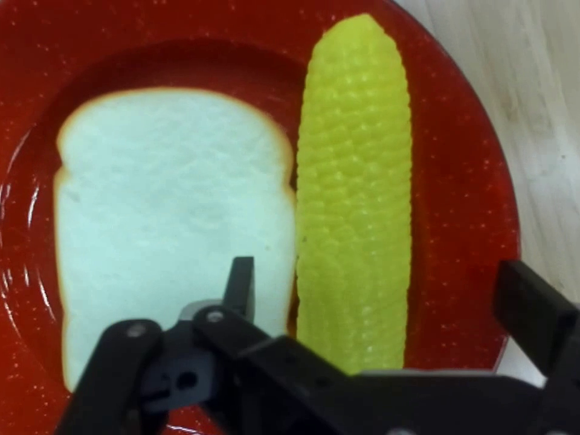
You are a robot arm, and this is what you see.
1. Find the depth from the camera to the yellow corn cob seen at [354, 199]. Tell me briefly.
14.1 cm from the camera.
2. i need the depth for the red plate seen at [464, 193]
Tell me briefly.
Depth: 15.9 cm.
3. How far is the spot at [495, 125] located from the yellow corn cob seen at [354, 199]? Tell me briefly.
Straight line: 7.5 cm.
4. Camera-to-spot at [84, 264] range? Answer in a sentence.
The camera is 17.3 cm from the spot at [84, 264].
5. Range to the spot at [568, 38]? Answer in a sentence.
That's 16.5 cm.
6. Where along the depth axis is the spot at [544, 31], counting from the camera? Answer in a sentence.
Its depth is about 16.5 cm.
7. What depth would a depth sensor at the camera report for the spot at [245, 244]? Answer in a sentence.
I'd say 16.2 cm.
